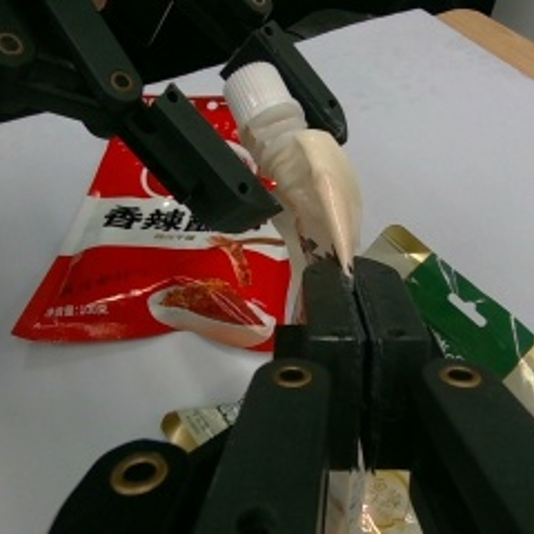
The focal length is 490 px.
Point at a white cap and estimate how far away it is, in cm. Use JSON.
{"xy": [254, 92], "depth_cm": 11.4}
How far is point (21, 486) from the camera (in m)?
0.230
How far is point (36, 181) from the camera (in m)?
0.364
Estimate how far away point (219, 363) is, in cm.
26.9
